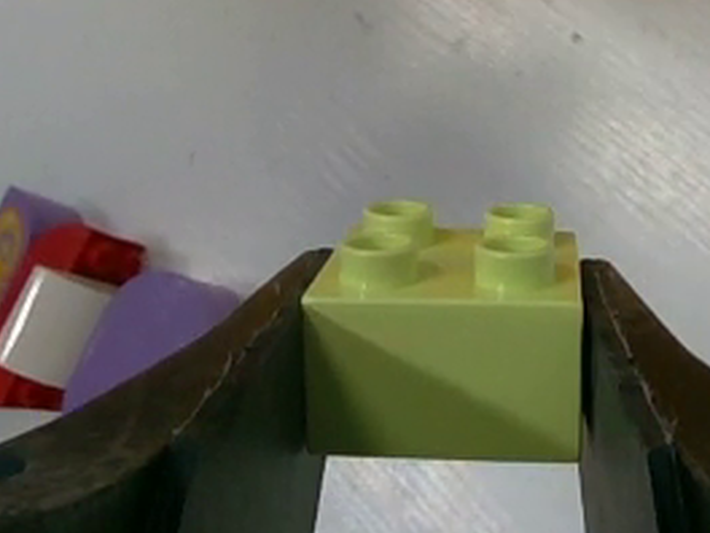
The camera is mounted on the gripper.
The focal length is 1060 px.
The distance between the lens and the surface at (641, 364) is 100 mm.
The estimated depth of the surface at (146, 230) from the camera is 385 mm.
The estimated distance from the surface at (660, 453) to the surface at (439, 372) is 45 mm.
